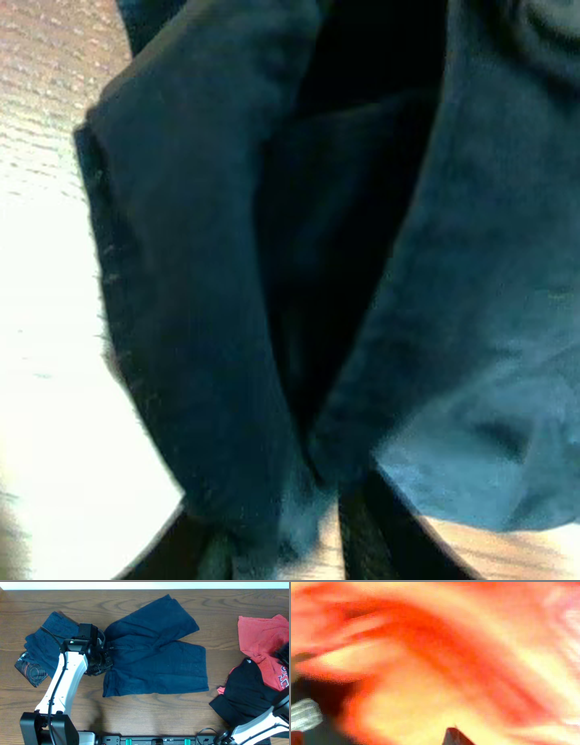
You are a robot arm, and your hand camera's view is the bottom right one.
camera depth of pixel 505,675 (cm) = 18
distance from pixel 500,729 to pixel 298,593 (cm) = 14
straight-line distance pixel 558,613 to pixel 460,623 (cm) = 4
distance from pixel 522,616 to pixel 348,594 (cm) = 9
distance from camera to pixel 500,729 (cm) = 19
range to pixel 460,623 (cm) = 17
